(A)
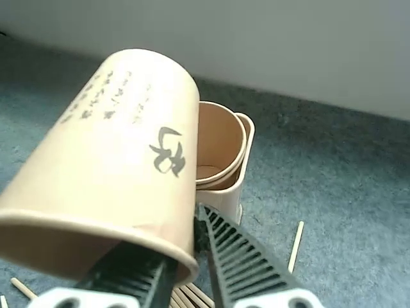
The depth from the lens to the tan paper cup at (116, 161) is 92 mm.
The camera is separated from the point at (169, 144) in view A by 109 mm.
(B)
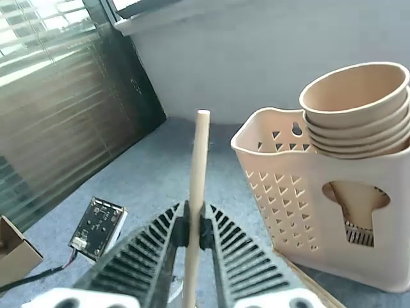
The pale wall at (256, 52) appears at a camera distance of 528 mm.
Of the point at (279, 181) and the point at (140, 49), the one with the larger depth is the point at (140, 49).
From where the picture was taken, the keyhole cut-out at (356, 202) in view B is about 242 mm away.
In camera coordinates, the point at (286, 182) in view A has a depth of 377 mm.
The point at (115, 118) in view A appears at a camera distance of 104 mm.
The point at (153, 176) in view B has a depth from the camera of 620 mm.
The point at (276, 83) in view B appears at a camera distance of 545 mm.
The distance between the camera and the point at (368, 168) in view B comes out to 207 mm.
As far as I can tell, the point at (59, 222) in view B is 598 mm from the camera.
